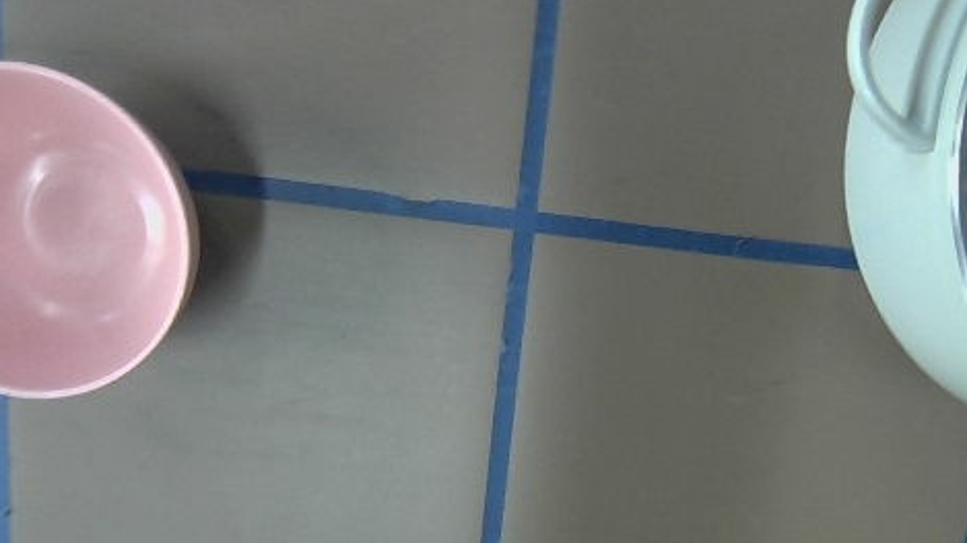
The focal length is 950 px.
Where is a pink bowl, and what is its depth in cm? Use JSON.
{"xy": [50, 207], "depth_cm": 42.1}
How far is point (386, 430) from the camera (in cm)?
46.2
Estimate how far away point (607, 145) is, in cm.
43.2
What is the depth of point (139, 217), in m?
0.424
